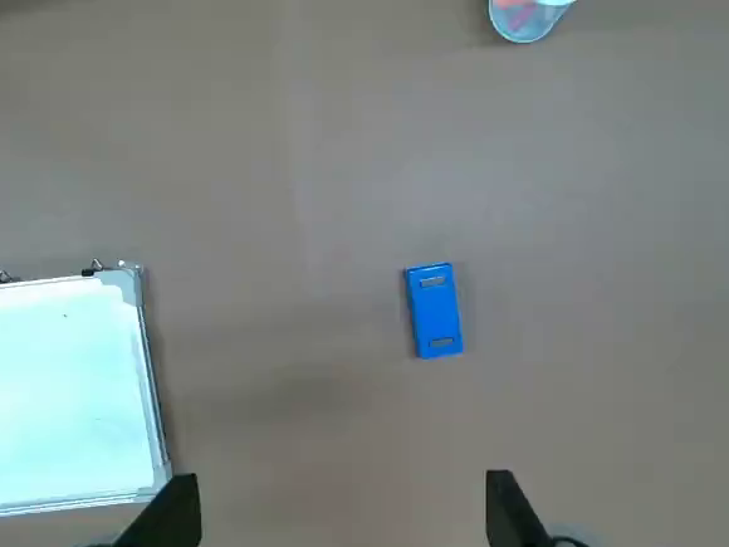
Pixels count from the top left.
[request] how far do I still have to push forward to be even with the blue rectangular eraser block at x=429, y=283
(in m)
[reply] Estimated 0.415 m.
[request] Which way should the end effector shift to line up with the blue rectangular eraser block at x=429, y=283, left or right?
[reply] Hmm, right.
